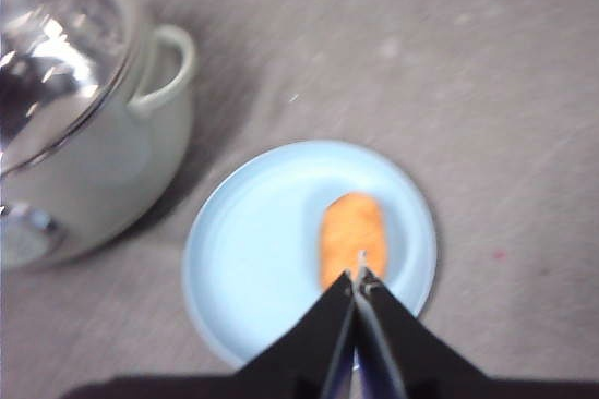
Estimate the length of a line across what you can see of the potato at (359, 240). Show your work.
Actual size ≈ 4.9 cm
Opposite edges: (320, 242), (386, 239)
Size in pixels = √((386 - 320)² + (242 - 239)²) = 66 px
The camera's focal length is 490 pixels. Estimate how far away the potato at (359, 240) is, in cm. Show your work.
Distance = focal length · actual size / size in pixels = 490 · 4.9 / 66 = 36.4 cm
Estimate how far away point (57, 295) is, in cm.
40.9
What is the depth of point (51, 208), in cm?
34.6
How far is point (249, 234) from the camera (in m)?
0.424
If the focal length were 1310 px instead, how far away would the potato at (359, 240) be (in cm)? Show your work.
Distance = focal length · actual size / size in pixels = 1310 · 4.9 / 66 = 97.3 cm
